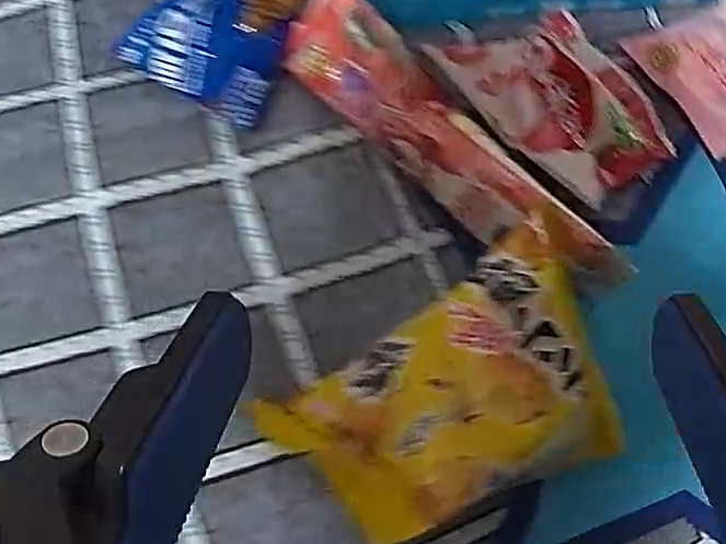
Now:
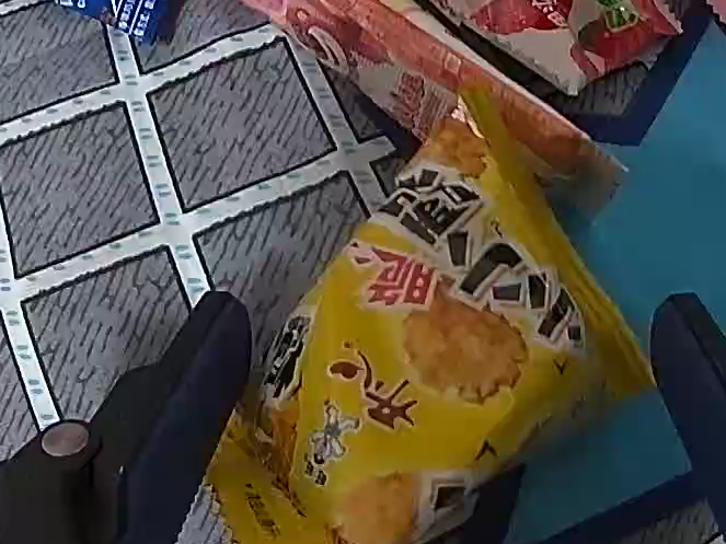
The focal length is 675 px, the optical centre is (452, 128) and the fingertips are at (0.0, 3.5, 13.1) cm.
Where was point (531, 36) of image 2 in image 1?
[561, 156]
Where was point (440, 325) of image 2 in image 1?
[511, 377]
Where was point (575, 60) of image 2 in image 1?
[594, 177]
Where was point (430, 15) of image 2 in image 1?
[487, 135]
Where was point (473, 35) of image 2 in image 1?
[518, 153]
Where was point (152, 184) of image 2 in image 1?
[251, 251]
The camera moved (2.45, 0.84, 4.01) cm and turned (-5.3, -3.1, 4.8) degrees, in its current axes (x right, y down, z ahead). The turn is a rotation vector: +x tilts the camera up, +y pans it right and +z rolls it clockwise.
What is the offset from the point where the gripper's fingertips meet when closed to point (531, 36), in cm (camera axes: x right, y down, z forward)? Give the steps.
Match in image 1: (561, 156)
Lens distortion: small
Without the rotation = (561, 156) rotated by (5.3, 3.1, -4.8) degrees = (598, 83)
Shift in x = 598 − 531 = 67 px
Pixels from centre = 598 − 452 = 146 px
Depth = (focal length × move right − pixels from centre × move ahead) ÷ shift = (675 × 2.45 − 146 × 4.01) ÷ 67 = (1653.75 − 585.46) ÷ 67 = 1068.29 ÷ 67 = 15.9 cm
Right of the camera = (x − centre x) × depth ÷ focal length = (531 − 452) × 15.9 ÷ 675 = 1.9 cm
Down from the camera = (y − centre y) × depth ÷ focal length = (36 − 128) × 15.9 ÷ 675 = -2.2 cm
From the fingertips = (right, down, depth) − fingertips = (1.9, -2.2, 15.9) − (0.0, 3.5, 13.1) = (1.9, -5.7, 2.8) cm
If I closed now, would that point be between the fingertips? no
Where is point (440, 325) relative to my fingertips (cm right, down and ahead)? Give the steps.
Match in image 1: (511, 377)
Lens distortion: small
Without the rotation = (511, 377) rotated by (5.3, 3.1, -4.8) degrees = (563, 303)
Shift in x = 563 − 440 = 123 px
Pixels from centre = 563 − 452 = 111 px
Depth = (focal length × move right − pixels from centre × move ahead) ÷ shift = (675 × 2.45 − 111 × 4.01) ÷ 123 = (1653.75 − 445.11) ÷ 123 = 1208.64 ÷ 123 = 9.8 cm
Right of the camera = (x − centre x) × depth ÷ focal length = (440 − 452) × 9.8 ÷ 675 = -0.2 cm
Down from the camera = (y − centre y) × depth ÷ focal length = (325 − 128) × 9.8 ÷ 675 = 2.9 cm
From the fingertips = (right, down, depth) − fingertips = (-0.2, 2.9, 9.8) − (0.0, 3.5, 13.1) = (-0.2, -0.6, -3.3) cm
If I closed now, would that point be between the fingertips? maybe
